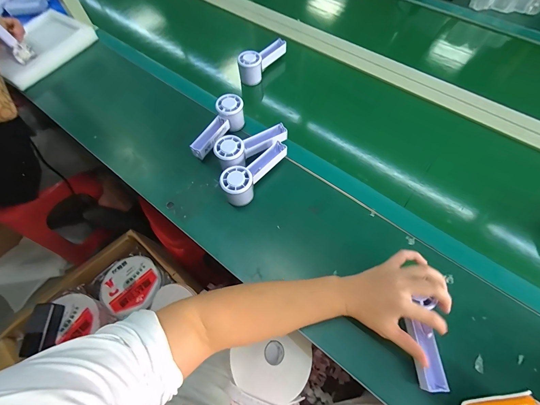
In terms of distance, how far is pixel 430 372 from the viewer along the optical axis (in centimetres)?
35.9

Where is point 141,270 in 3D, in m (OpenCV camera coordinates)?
(-0.444, 0.234, 0.928)

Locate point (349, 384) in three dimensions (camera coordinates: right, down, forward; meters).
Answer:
(0.302, 0.693, 1.021)

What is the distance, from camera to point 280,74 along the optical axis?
76.6 cm

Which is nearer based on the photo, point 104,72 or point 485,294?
point 485,294

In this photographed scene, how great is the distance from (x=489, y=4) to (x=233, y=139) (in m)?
0.929

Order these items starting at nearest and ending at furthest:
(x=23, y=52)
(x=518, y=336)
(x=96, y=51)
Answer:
(x=518, y=336) < (x=23, y=52) < (x=96, y=51)

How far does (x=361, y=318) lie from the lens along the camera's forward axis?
373 mm

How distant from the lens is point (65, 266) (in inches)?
48.66

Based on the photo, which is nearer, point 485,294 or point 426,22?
point 485,294

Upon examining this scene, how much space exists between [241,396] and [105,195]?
0.887 metres

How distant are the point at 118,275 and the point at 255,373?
2.173 ft

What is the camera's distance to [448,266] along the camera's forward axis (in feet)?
1.463

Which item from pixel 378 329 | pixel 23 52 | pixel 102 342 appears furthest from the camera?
pixel 23 52

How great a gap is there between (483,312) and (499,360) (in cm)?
6.5

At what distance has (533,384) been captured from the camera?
37.4 cm

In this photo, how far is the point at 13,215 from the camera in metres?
0.932

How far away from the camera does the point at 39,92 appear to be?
0.717 meters

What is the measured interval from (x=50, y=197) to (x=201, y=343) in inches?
35.62

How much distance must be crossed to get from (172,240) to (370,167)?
627mm

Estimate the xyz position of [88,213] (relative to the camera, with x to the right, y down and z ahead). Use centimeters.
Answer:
(-70.7, 4.4, 104.4)

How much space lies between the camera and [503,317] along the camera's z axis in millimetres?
407
